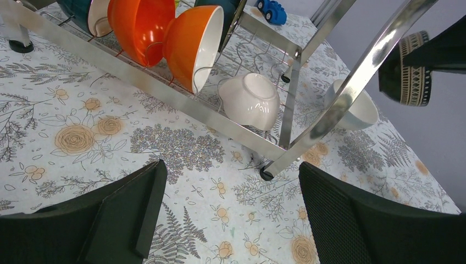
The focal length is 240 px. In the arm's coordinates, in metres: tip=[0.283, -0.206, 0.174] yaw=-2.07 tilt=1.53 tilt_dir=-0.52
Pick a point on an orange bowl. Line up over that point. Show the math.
Orange bowl: pixel (191, 40)
Going straight down, the gripper lands at: (172, 229)
Offset right in the picture: about -0.035 m (measured parallel to the ground, though from here the point appears right of the landing spot)
Offset up in the picture: about 0.173 m
Picture right, in the arm's axes = (cos(yaw), sin(yaw)) = (cos(-2.07), sin(-2.07)) = (-0.479, -0.878)
Picture up, in the arm's axes = (-sin(yaw), cos(yaw)) = (0.878, -0.479)
Move = offset right * picture right + offset up * picture up = -0.035 * (-0.479, -0.878) + 0.173 * (0.878, -0.479) = (0.169, -0.052) m
Target = tip + move = (0.283, -0.206) + (0.169, -0.052) = (0.452, -0.258) m
Length of the move = sqrt(0.169^2 + (-0.052)^2) = 0.177 m
Lined up before the move (within 0.02 m)? 0.177 >= 0.02, so no
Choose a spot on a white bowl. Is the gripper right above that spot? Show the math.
White bowl: pixel (248, 93)
Going straight down, the gripper lands at: (172, 229)
Offset right in the picture: about 0.057 m
Offset up in the picture: about 0.163 m
Picture right, in the arm's axes = (cos(yaw), sin(yaw)) = (cos(-2.07), sin(-2.07)) = (-0.479, -0.878)
Picture up, in the arm's axes = (-sin(yaw), cos(yaw)) = (0.878, -0.479)
Move = offset right * picture right + offset up * picture up = 0.057 * (-0.479, -0.878) + 0.163 * (0.878, -0.479) = (0.116, -0.128) m
Target = tip + move = (0.283, -0.206) + (0.116, -0.128) = (0.399, -0.334) m
Length of the move = sqrt(0.116^2 + (-0.128)^2) = 0.173 m
Lined up (within 0.02 m)? 0.173 >= 0.02, so no
